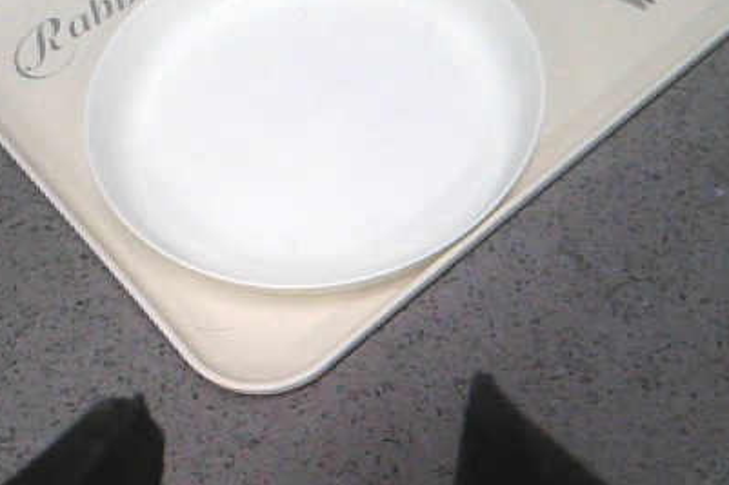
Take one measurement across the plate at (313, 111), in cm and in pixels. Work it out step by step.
Physical span ≈ 18.3 cm
Edges: (86, 110), (542, 110)
Span in the image = 542 - 86 = 456 px
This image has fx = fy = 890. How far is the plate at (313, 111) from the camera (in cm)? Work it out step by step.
Distance from the camera = focal length · physical span / span in the image = 890 · 18.3 / 456 = 35.7 cm
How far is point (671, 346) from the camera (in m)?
0.31
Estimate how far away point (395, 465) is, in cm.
29.5
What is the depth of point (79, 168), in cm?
37.3
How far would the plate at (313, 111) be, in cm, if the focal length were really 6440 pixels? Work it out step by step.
Distance from the camera = focal length · physical span / span in the image = 6440 · 18.3 / 456 = 258.4 cm
